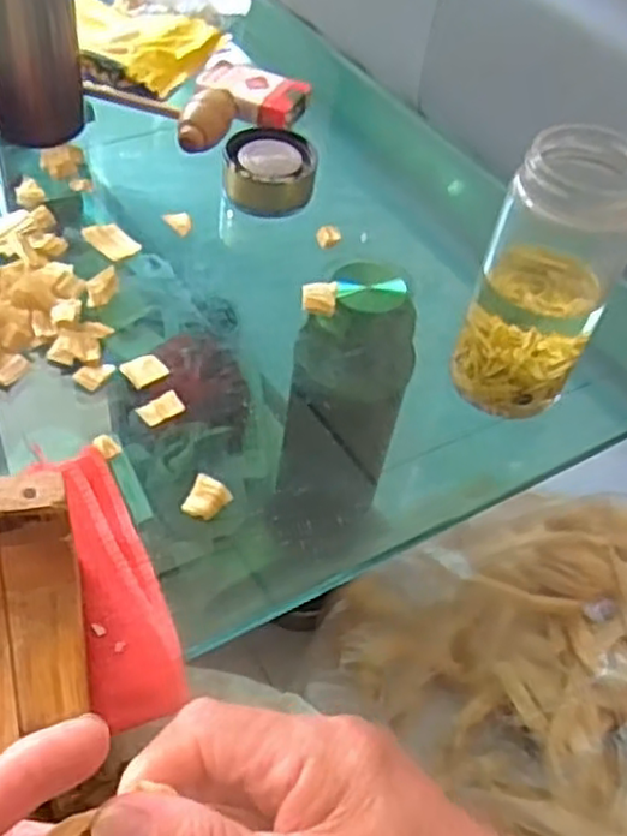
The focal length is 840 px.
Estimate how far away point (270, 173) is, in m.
0.597
